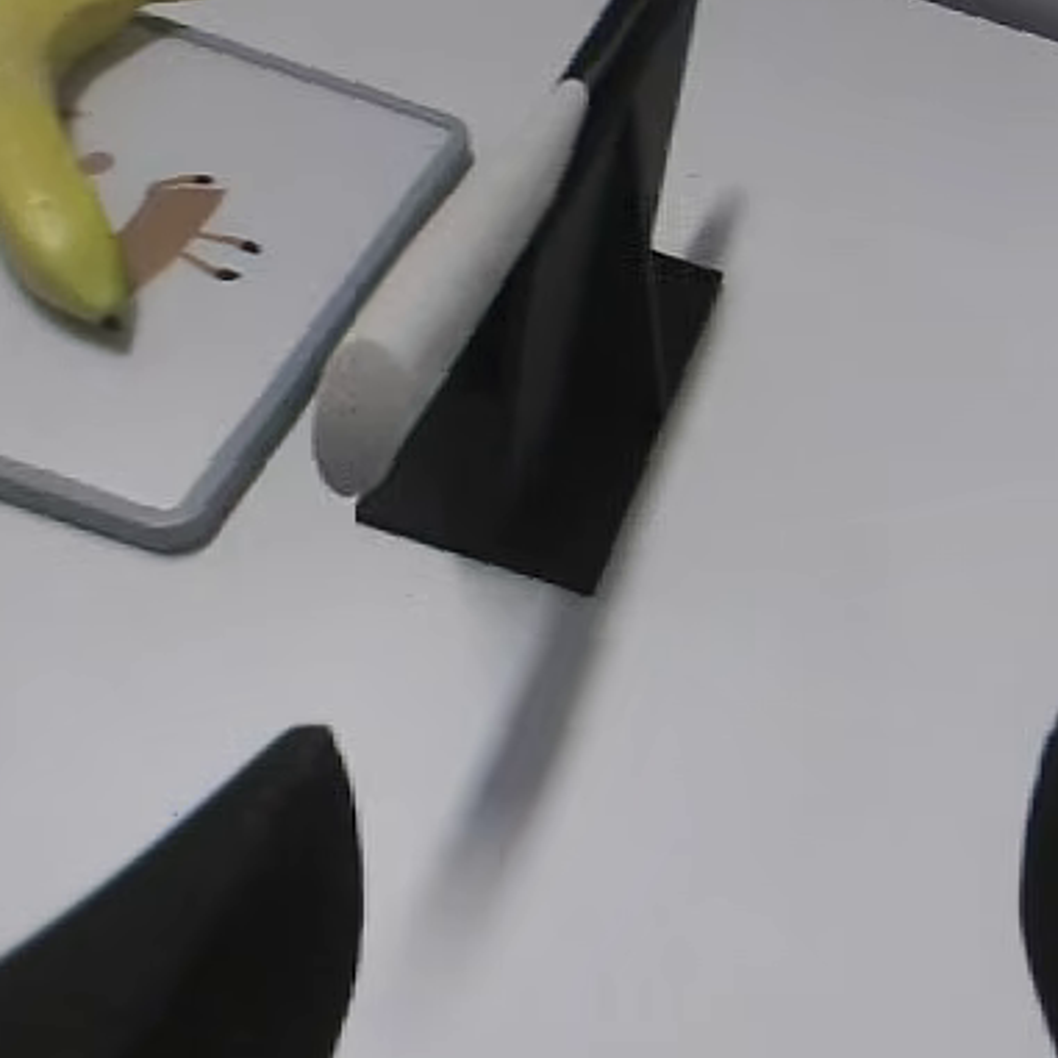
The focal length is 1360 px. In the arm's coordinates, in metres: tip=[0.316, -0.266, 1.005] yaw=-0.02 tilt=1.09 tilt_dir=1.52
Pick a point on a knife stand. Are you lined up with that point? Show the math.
Knife stand: at (551, 345)
Spot straight below the gripper: below the image
Gap right in the image ~ -0.025 m
Gap up in the image ~ 0.218 m
Image right, in the arm's axes = (cos(yaw), sin(yaw)) = (cos(-0.02), sin(-0.02)) = (1.000, -0.020)
Image up, in the arm's axes = (-sin(yaw), cos(yaw)) = (0.020, 1.000)
Move = gap right * image right + gap up * image up = -0.025 * (1.000, -0.020) + 0.218 * (0.020, 1.000) = (-0.021, 0.218) m
Goal = tip + move = (0.316, -0.266) + (-0.021, 0.218) = (0.295, -0.048) m
Distance to move = sqrt((-0.021)**2 + 0.218**2) = 0.219 m
Lined up (within 0.02 m)? 0.219 >= 0.02, so no
